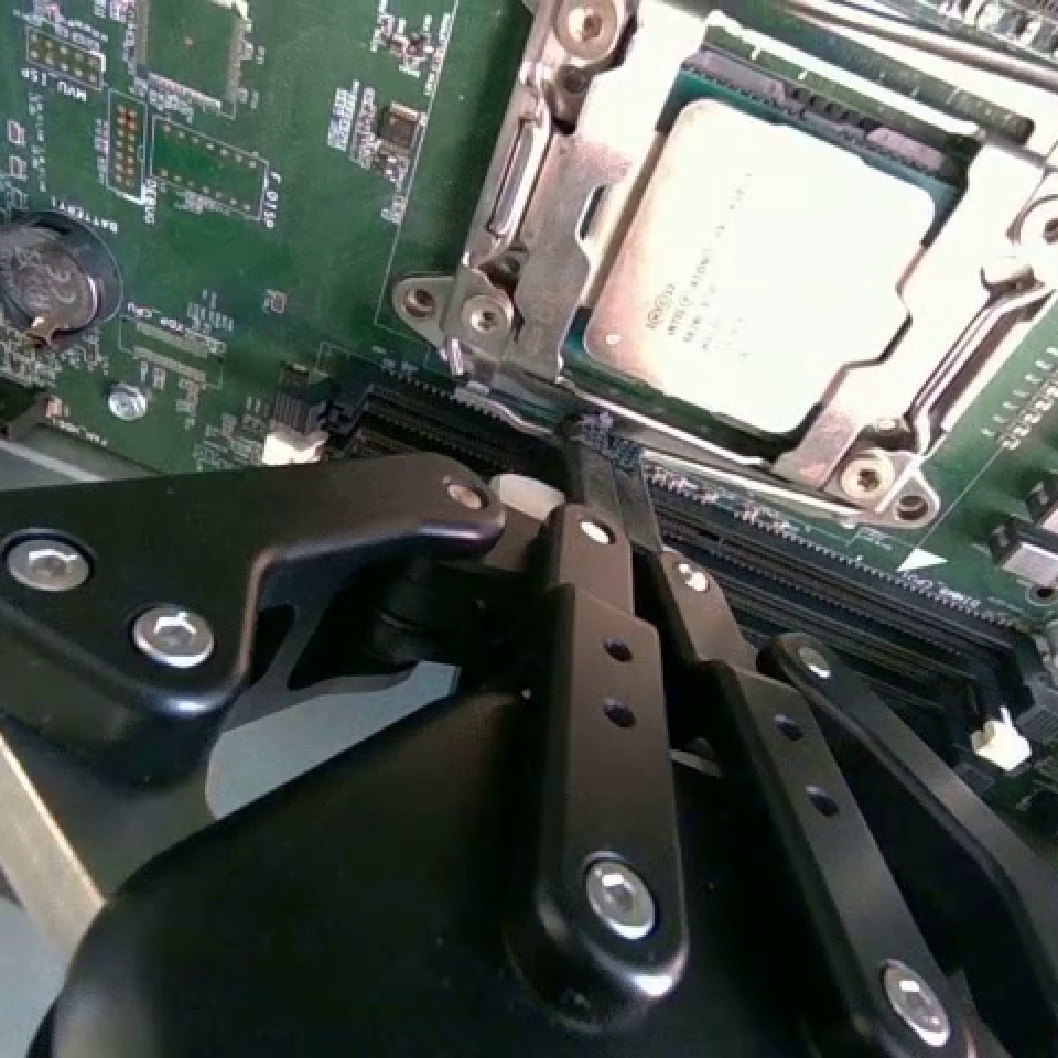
<question>How wide does the hand have to open to take the cpu?</question>
<answer>Best guess: 4.3 centimeters.</answer>
<question>Camera distance of the cpu?</question>
<answer>I'd say 12.8 centimeters.</answer>
<question>In three-dimensional space, how far apart are the green motherboard seen at (261, 245) and the closed cover seen at (1019, 245)?</question>
<answer>Somewhere around 11.9 centimeters.</answer>
